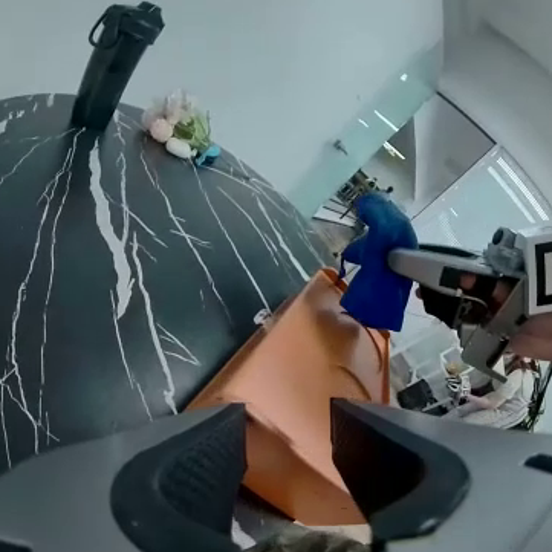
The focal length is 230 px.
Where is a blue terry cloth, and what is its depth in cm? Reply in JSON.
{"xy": [376, 295], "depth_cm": 23.9}
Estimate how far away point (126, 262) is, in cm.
19.8
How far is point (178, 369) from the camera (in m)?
0.174
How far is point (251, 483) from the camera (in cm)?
13.3
